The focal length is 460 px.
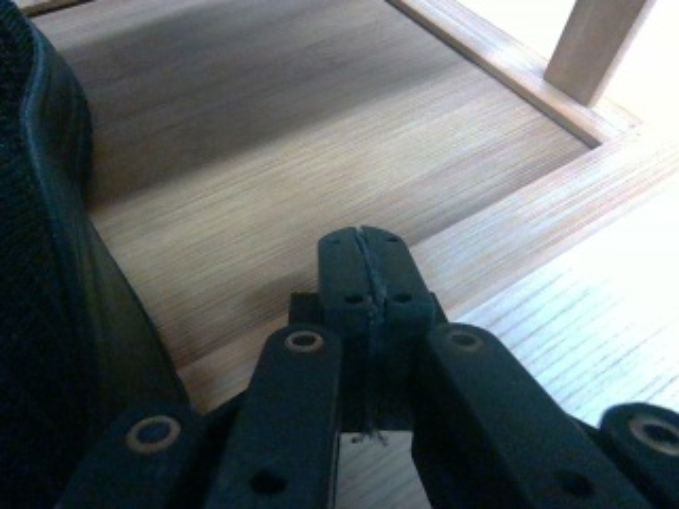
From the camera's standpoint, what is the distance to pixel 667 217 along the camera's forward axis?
0.146 meters

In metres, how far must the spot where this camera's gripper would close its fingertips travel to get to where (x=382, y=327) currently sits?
0.035

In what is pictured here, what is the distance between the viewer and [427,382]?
72 mm

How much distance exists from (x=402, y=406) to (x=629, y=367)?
7.0 cm

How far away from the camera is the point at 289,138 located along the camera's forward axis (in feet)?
0.510

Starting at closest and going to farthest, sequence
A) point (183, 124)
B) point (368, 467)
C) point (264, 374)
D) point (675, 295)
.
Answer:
point (264, 374)
point (368, 467)
point (675, 295)
point (183, 124)

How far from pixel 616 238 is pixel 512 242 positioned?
0.123 feet

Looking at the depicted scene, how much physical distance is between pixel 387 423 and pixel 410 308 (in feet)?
0.073

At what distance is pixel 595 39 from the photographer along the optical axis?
145 millimetres

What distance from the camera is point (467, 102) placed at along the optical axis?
0.166 metres

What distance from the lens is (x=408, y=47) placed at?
18.5 centimetres

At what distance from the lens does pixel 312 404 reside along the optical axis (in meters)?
0.059

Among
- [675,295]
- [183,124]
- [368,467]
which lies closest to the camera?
[368,467]

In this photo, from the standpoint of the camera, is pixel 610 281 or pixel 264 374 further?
pixel 610 281

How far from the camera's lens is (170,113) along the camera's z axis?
0.162 meters

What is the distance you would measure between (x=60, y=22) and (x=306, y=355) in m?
0.206

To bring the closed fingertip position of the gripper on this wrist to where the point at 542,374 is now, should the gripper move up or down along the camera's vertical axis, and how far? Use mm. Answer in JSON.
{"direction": "down", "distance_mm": 22}

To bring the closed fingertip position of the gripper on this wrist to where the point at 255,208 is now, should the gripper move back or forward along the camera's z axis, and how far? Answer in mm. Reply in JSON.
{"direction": "forward", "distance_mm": 24}

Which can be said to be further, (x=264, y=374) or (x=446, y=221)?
(x=446, y=221)

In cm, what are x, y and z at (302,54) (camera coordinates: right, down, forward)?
(-1.5, -8.0, 18.3)

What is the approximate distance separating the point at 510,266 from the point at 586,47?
7.9cm

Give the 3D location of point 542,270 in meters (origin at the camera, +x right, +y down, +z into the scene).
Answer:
(0.057, 0.005, 0.133)

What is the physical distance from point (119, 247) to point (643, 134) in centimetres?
16.6

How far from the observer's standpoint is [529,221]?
0.132 metres

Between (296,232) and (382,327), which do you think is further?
(296,232)

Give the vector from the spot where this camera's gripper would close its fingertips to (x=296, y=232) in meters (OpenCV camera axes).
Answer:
(-0.016, -0.014, 0.019)

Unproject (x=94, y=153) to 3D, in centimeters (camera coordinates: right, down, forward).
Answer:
(-8.2, -3.4, 14.9)
